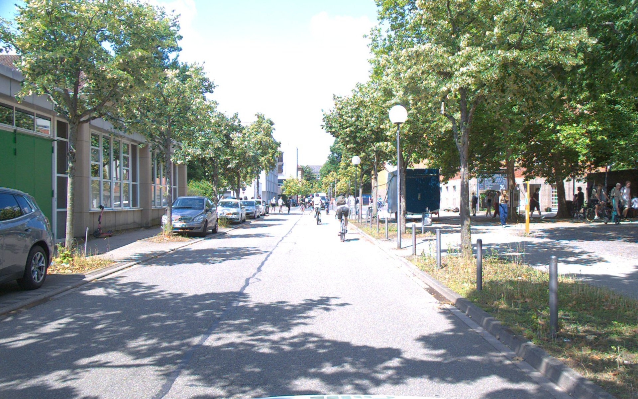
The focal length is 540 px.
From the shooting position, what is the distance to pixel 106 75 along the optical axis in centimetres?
1063

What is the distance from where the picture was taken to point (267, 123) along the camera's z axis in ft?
173

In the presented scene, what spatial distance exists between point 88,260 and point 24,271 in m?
5.75

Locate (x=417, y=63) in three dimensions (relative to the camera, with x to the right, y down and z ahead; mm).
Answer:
(1822, -2488, 10535)

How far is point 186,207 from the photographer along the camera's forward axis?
22212 millimetres

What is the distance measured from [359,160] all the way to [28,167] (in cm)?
2028

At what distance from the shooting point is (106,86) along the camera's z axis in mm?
12185

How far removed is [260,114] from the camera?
173 ft

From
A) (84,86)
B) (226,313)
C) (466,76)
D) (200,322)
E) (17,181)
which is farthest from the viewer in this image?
(17,181)

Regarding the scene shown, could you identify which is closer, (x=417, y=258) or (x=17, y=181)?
(x=417, y=258)

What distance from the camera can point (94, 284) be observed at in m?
10.1

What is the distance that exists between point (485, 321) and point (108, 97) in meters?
10.2

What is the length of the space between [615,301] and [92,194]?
755 inches

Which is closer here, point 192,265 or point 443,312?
point 443,312

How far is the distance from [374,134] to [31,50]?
1912 centimetres

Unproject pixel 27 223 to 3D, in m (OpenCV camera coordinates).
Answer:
(-4.87, 0.43, 8.80)

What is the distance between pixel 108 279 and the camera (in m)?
10.7

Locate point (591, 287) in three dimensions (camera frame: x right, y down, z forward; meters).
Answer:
(3.97, 1.30, 7.98)

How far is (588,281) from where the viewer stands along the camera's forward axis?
830cm

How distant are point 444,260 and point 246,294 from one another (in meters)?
5.16

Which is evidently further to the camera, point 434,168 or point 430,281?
point 434,168

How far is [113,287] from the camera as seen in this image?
9692 mm

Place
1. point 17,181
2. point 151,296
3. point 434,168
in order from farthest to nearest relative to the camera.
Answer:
point 434,168
point 17,181
point 151,296
